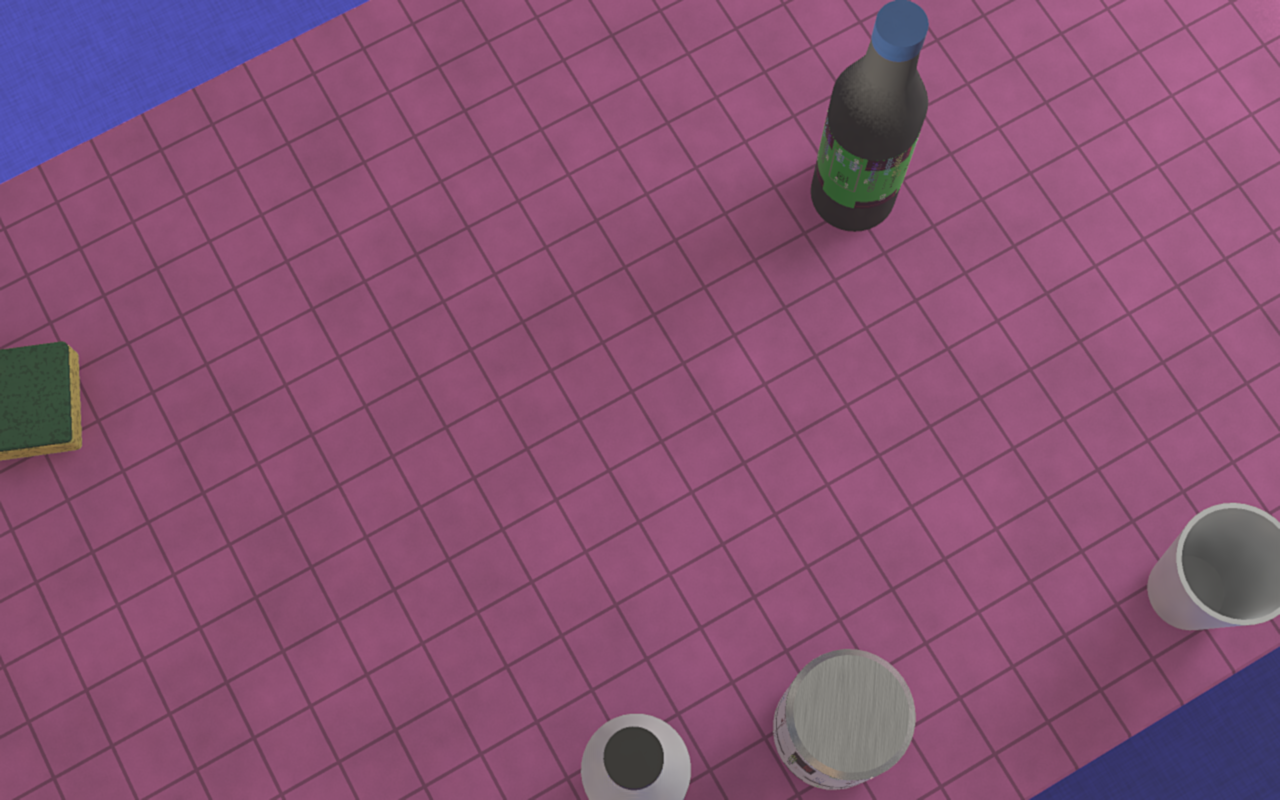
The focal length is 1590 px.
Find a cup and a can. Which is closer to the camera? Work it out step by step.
Cup: at (1220, 570), depth ≈ 102.8 cm
Can: at (844, 719), depth ≈ 90.4 cm
Comparison: 90.4 < 102.8
Closer: can
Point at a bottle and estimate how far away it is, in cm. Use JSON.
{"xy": [636, 761], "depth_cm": 78.0}
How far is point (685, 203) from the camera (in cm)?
111.5
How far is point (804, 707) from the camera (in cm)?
90.6
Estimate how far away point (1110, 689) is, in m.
1.02
